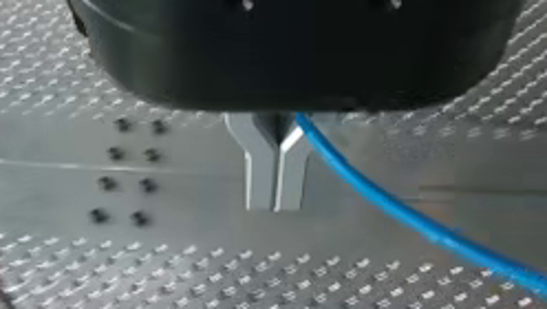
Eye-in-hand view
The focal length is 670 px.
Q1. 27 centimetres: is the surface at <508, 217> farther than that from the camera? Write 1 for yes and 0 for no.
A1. 1

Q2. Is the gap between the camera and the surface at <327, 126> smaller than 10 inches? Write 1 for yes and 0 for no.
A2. 0

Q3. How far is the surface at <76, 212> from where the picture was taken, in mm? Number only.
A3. 484

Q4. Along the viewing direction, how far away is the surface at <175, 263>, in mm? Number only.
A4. 458

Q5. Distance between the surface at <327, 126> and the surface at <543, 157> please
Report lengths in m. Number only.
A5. 0.161

